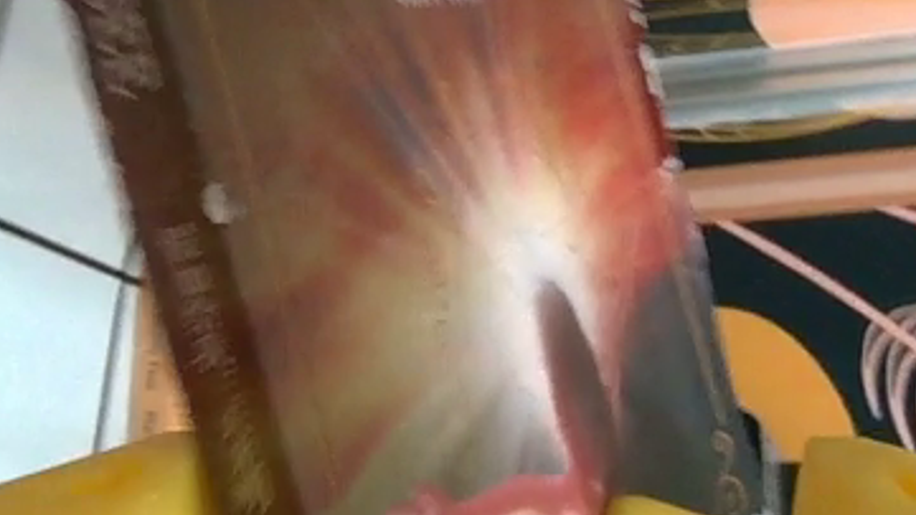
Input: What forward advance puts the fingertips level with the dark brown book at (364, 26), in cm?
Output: ~4 cm
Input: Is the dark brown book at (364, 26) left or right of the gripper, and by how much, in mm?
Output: left by 17 mm
